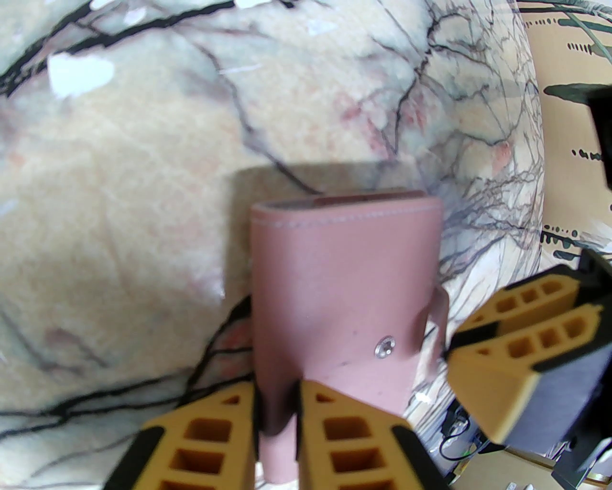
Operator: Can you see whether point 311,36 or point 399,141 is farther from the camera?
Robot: point 399,141
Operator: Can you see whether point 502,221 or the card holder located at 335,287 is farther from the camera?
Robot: point 502,221
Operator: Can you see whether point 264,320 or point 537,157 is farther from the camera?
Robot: point 537,157
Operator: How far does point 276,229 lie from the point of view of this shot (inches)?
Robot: 2.7
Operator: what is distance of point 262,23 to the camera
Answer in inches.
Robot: 2.8
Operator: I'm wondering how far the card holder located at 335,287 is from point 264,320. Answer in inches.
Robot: 0.8
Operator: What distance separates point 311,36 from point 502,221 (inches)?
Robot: 8.9
